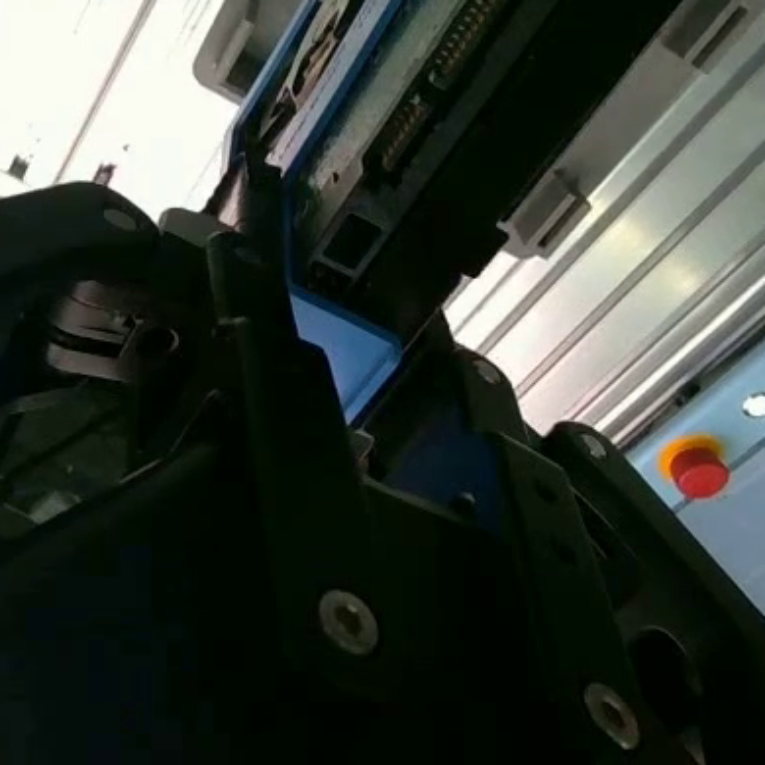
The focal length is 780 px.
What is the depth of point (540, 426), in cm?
49.4
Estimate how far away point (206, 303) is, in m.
0.111
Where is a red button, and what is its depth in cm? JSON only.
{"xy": [701, 475], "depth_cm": 44.1}
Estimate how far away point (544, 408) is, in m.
0.487
